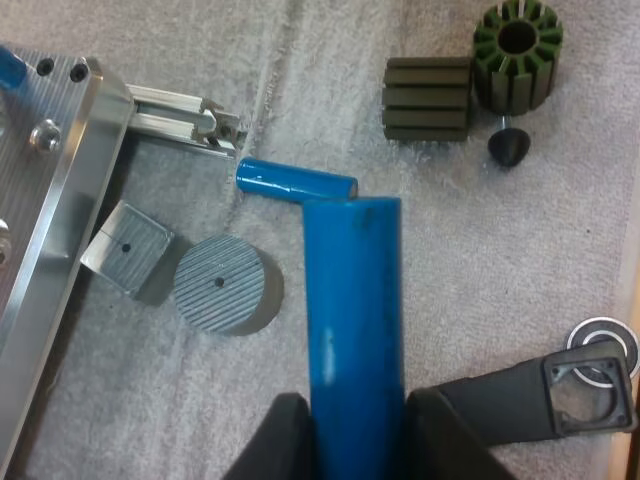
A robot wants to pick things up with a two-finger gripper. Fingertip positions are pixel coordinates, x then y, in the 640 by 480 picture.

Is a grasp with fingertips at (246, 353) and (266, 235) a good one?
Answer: Yes

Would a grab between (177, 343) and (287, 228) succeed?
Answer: Yes

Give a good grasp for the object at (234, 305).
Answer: [[210, 353], [260, 228]]

